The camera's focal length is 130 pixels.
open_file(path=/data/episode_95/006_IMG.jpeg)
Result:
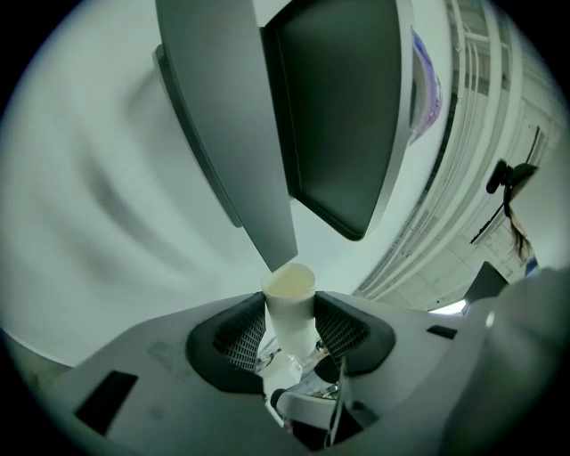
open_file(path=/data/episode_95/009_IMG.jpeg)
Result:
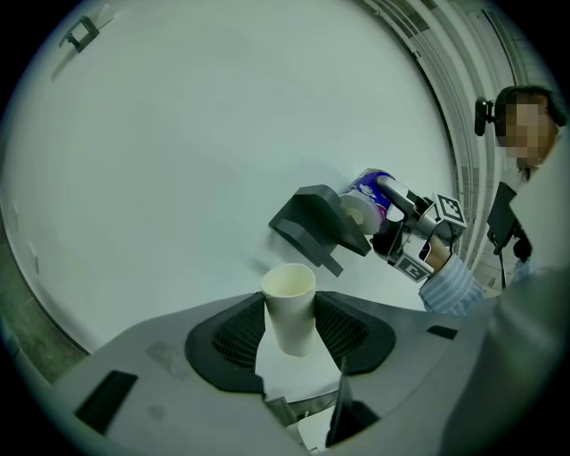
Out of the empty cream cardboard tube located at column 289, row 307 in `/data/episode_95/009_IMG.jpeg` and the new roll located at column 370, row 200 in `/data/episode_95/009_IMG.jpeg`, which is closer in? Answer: empty cream cardboard tube
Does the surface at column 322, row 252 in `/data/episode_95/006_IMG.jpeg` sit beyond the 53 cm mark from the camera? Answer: no
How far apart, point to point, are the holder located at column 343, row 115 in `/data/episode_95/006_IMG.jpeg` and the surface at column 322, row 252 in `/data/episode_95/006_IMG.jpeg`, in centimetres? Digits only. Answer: 28
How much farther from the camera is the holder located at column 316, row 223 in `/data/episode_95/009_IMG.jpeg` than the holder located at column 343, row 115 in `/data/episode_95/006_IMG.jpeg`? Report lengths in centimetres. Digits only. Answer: 24
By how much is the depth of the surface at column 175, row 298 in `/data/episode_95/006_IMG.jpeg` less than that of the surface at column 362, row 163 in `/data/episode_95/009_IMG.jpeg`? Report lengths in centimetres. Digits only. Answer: 16
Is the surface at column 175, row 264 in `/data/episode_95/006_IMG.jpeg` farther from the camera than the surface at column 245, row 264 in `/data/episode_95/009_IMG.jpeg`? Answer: no
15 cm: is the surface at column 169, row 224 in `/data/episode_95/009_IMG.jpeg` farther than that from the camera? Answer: yes
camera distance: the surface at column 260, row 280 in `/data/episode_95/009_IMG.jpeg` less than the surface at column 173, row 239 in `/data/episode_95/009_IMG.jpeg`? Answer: no
